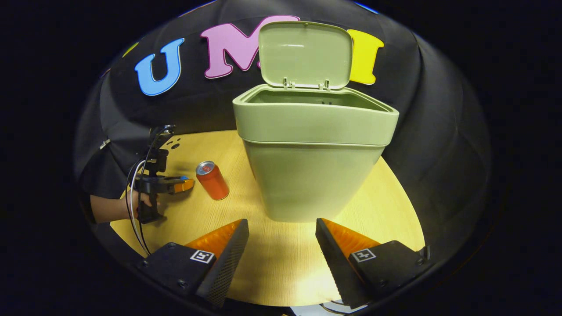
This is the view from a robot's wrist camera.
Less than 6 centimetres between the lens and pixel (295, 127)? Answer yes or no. No.
